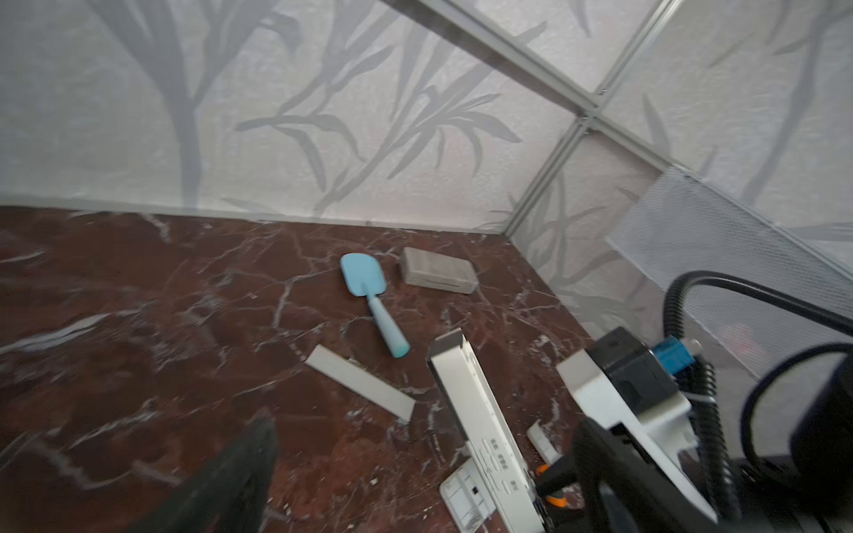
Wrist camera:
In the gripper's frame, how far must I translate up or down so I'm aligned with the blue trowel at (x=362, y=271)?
down 15.3 centimeters
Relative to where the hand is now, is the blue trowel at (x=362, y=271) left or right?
left
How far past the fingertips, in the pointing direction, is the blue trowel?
40.0 centimeters
